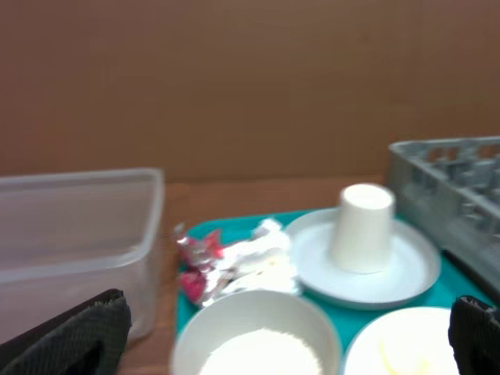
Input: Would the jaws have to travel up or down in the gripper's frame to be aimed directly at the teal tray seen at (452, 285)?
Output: For pointing at the teal tray seen at (452, 285), the required vertical shift in gripper coordinates is down.
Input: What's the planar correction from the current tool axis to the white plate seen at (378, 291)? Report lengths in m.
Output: The in-plane displacement from the gripper axis to the white plate seen at (378, 291) amounts to 0.095 meters to the right and 0.188 meters down.
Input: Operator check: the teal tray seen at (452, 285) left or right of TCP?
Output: My answer: right.
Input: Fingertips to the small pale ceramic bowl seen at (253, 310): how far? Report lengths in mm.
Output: About 219 millimeters.
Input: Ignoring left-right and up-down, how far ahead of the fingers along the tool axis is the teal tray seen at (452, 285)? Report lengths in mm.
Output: 219 millimeters.
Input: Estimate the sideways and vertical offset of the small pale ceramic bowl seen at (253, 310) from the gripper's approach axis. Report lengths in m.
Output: It's 0.033 meters to the left and 0.156 meters down in the gripper's frame.
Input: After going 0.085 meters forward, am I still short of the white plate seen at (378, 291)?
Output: yes
